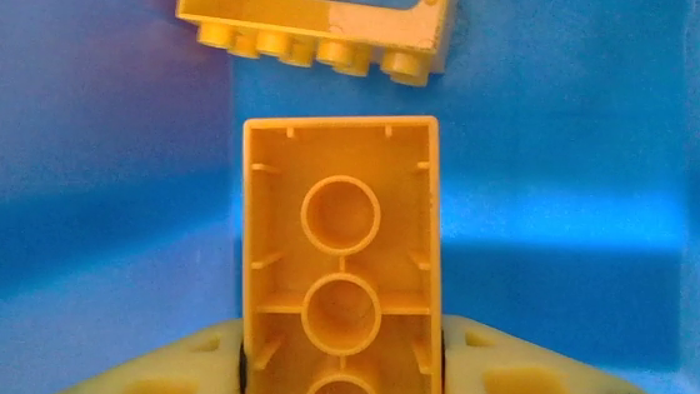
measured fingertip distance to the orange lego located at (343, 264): 2.1 centimetres
